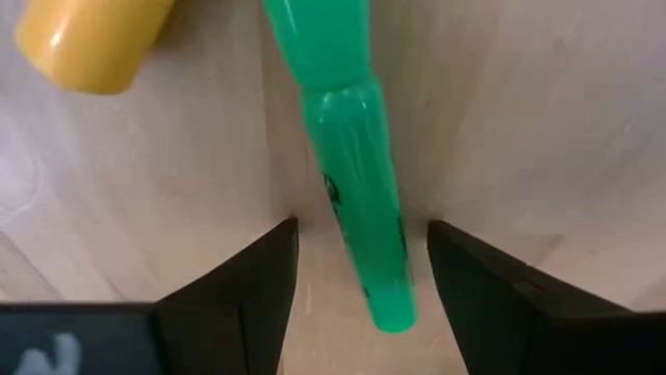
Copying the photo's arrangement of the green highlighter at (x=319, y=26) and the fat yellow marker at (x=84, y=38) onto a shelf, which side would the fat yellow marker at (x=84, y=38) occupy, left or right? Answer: left
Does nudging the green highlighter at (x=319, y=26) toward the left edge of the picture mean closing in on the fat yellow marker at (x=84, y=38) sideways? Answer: yes
